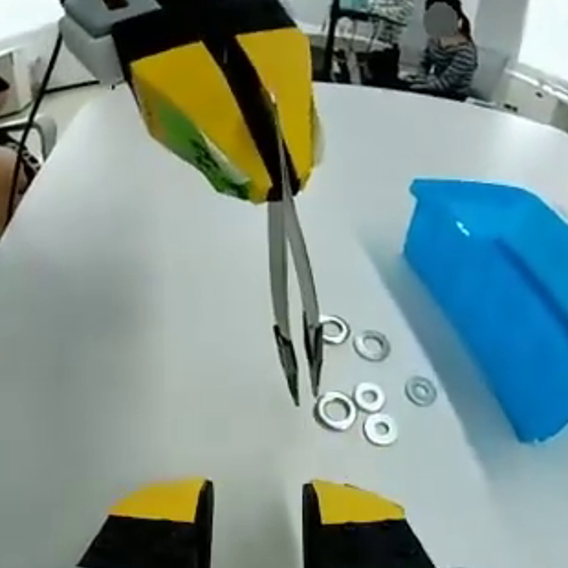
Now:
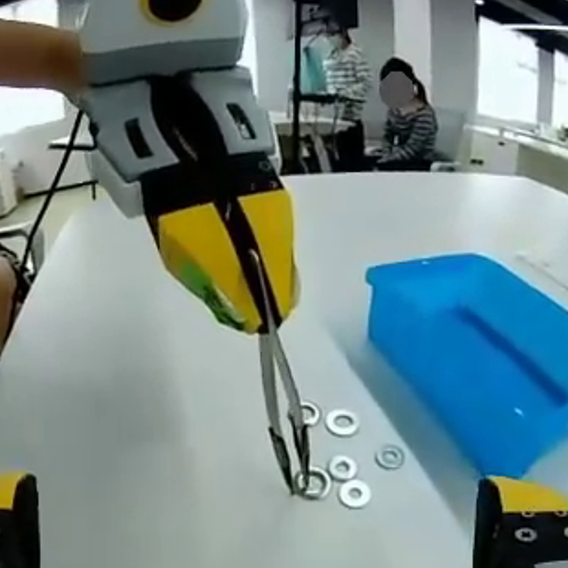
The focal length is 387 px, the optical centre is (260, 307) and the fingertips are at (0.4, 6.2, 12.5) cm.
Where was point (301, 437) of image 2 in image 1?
[314, 343]
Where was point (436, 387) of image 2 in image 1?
[474, 323]
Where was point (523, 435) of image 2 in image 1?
[558, 393]
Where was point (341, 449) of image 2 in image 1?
[369, 375]
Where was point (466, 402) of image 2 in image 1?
[510, 344]
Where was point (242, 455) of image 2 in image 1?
[251, 367]
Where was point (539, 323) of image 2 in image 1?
out of view
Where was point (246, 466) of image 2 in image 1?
[254, 380]
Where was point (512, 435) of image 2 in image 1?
[547, 391]
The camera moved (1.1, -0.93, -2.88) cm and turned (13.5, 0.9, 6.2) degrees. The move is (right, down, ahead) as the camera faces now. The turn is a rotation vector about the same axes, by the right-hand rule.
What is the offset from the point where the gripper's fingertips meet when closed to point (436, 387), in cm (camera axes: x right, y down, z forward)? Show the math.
Same point in image 1: (474, 323)
Lens distortion: too large to triangulate
Depth ≈ 20.5 cm
Right of the camera ≈ 10.2 cm
Down from the camera ≈ 4.6 cm
From the fingertips = (right, down, depth) − fingertips = (10.2, 4.6, 20.5) − (0.4, 6.2, 12.5) = (9.8, -1.6, 8.0) cm
Is that point where the fingertips would close? no
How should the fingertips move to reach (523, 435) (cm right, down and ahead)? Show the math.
Same point in image 1: (558, 393)
Lens distortion: too large to triangulate
Depth ≈ 13.9 cm
Right of the camera ≈ 11.9 cm
Down from the camera ≈ 5.8 cm
From the fingertips = (right, down, depth) − fingertips = (11.9, 5.8, 13.9) − (0.4, 6.2, 12.5) = (11.5, -0.4, 1.4) cm
Is that point where the fingertips would close? no
